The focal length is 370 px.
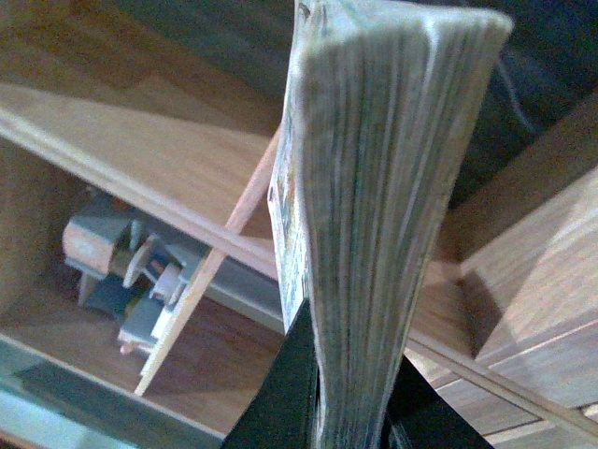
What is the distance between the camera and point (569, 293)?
37.5 cm

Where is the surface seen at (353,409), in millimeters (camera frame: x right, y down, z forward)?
(10, 33, 67)

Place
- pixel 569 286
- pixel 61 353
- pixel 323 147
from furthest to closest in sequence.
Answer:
pixel 61 353
pixel 569 286
pixel 323 147

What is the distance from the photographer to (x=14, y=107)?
37.4cm

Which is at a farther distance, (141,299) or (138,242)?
(141,299)

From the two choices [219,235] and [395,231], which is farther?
[219,235]

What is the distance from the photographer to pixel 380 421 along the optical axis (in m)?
0.067

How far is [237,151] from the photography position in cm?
48.5

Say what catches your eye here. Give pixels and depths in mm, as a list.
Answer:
- white paperback (374, 186): 56 mm

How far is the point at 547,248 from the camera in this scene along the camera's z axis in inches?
16.87

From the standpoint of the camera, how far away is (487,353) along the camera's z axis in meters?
0.432

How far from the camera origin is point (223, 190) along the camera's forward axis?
429 millimetres

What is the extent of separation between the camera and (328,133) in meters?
0.055

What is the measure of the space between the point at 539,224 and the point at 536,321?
12.9 cm

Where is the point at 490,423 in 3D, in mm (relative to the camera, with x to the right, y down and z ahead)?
(276, 281, 532)

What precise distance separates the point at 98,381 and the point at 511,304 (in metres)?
0.809

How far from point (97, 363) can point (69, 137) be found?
0.614m

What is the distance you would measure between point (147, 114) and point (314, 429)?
460mm
